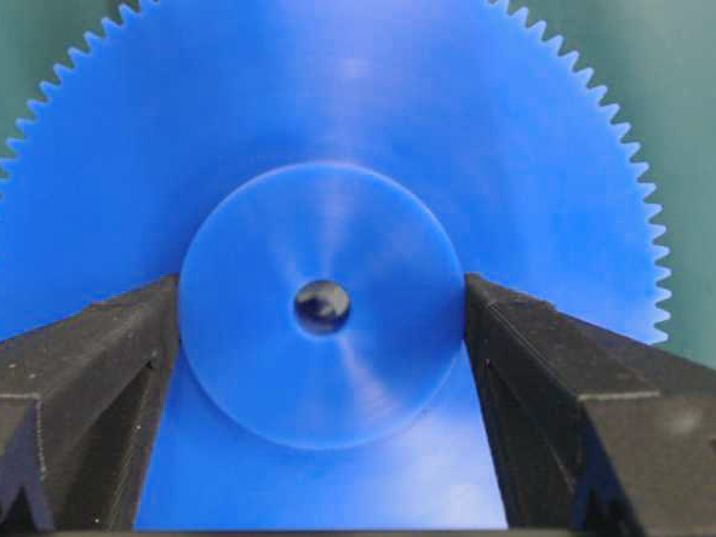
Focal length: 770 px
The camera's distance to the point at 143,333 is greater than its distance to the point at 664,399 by 45 mm.
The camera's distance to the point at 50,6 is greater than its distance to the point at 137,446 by 106 mm.
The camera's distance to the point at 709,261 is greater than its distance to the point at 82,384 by 127 mm.
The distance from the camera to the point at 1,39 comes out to 249 mm.
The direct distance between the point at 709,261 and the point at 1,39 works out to 237 mm.
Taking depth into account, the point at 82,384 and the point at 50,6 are 177 mm apart.
